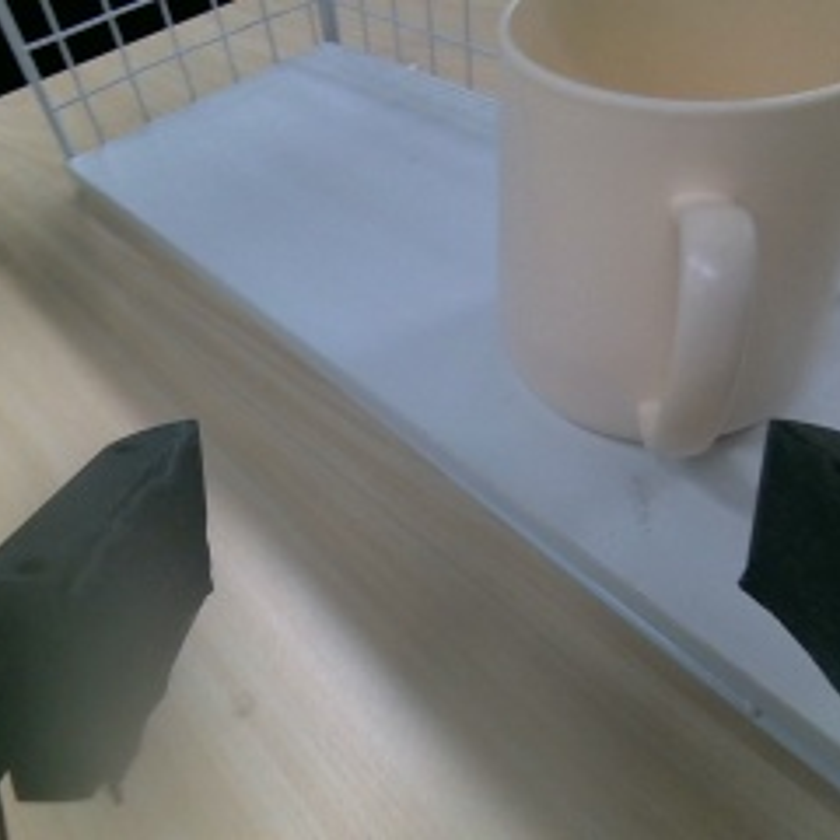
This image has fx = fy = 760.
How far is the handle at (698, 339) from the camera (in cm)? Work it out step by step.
Real size ≈ 5.2 cm
Edge pixels: (676, 457), (725, 199)
Size in the image = √((725 - 676)² + (457 - 199)²) = 263 px
Distance from the camera = focal length · real size / size in the image = 760 · 5.2 / 263 = 15.0 cm
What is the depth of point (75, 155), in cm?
36.9
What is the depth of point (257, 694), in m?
0.177
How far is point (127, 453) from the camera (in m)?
0.087
